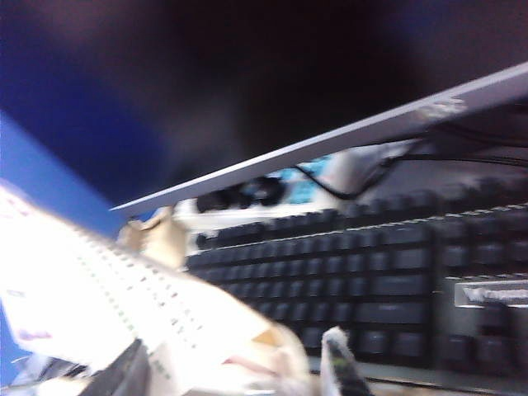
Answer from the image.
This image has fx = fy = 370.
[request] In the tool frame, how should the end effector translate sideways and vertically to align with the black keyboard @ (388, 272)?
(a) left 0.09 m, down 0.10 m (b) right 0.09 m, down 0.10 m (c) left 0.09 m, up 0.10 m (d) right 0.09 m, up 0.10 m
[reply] (b)
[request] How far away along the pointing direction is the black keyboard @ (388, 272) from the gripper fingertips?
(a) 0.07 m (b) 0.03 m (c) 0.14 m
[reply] (c)
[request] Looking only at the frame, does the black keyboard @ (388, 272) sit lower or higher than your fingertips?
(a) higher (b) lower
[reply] (a)
